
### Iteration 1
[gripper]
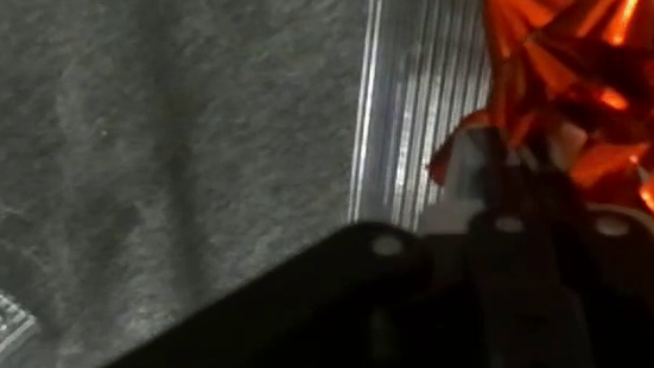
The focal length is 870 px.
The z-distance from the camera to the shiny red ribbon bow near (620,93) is 0.154 m.
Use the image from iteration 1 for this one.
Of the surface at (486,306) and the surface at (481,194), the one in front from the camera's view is the surface at (486,306).

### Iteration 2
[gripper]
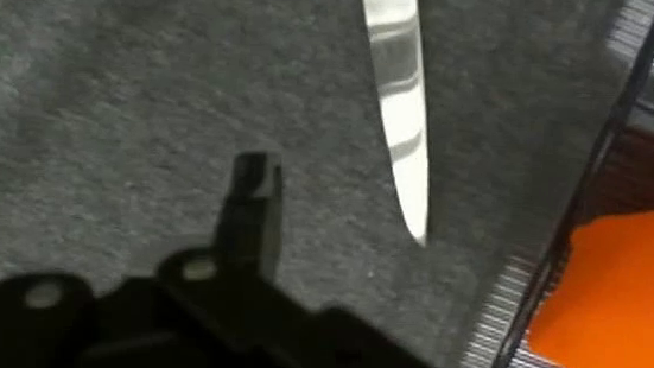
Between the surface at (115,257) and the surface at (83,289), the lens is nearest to the surface at (83,289).
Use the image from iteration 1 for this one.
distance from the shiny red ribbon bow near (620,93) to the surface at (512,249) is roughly 0.051 m

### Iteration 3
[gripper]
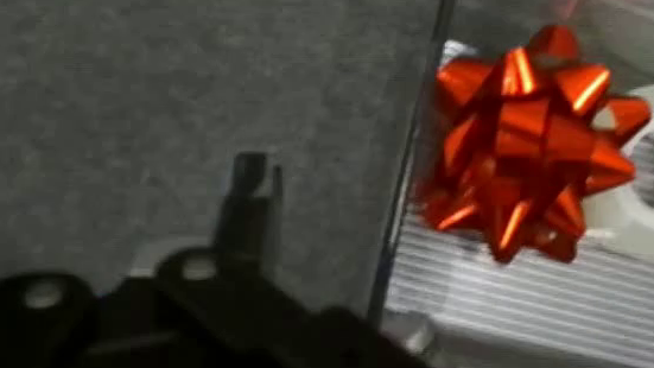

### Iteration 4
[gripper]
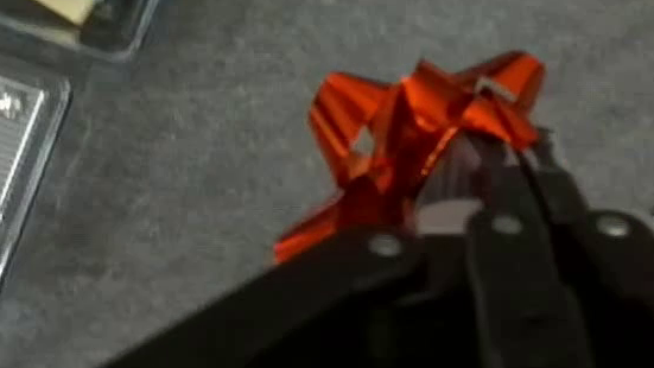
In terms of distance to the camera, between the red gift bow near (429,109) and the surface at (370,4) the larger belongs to the surface at (370,4).
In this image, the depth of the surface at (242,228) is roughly 0.384 m.
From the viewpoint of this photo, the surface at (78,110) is 0.363 m away.
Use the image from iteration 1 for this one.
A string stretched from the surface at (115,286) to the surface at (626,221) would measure 0.164 m.
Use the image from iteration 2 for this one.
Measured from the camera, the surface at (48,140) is 0.248 m away.
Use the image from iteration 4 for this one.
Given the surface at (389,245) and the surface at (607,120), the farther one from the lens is the surface at (607,120).
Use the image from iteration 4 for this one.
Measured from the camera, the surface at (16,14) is 0.334 m away.
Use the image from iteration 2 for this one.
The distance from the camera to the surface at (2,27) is 0.238 m.
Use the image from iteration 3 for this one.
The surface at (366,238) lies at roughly 0.269 m from the camera.
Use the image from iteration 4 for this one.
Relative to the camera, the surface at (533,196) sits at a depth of 0.139 m.
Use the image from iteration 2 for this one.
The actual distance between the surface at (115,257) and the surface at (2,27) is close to 0.072 m.
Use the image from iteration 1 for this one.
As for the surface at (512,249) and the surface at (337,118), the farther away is the surface at (337,118).
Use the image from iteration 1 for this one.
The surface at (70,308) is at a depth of 0.255 m.
